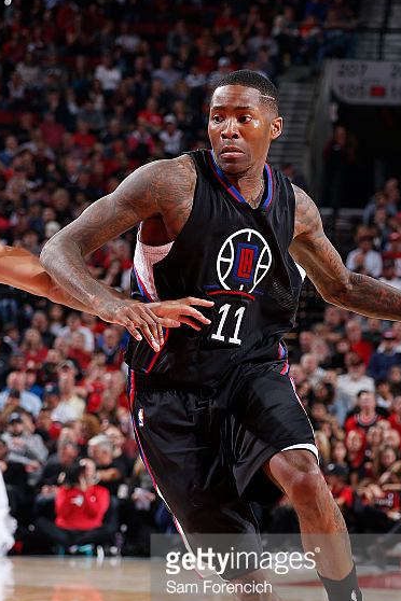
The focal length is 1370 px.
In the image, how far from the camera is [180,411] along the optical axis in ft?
15.1

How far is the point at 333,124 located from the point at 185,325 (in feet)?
54.6

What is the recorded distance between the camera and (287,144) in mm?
21207

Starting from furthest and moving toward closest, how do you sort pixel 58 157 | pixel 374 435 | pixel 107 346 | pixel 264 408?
pixel 58 157, pixel 107 346, pixel 374 435, pixel 264 408

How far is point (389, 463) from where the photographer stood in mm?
12478

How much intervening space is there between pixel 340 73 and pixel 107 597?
12553 mm

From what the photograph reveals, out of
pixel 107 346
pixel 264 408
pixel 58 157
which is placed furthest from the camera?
pixel 58 157

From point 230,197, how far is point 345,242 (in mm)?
14143

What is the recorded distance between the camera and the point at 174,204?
4536 millimetres

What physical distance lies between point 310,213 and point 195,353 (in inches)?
28.5

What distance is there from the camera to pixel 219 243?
4.57 meters

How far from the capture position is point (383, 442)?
12546mm

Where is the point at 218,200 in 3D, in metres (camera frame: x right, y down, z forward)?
(0.06, -0.33, 4.59)

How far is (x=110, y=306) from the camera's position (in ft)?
13.7

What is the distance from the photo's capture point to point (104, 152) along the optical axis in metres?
19.1

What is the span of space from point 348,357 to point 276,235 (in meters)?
9.58

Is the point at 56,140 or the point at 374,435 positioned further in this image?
the point at 56,140

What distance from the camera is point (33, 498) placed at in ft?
43.1

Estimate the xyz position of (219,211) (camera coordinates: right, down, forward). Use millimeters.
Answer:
(63, -293, 4571)

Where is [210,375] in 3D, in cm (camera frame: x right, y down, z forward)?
(3, 25, 458)

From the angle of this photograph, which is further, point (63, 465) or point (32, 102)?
point (32, 102)

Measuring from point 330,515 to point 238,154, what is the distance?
125cm

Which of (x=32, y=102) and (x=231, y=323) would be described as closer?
(x=231, y=323)
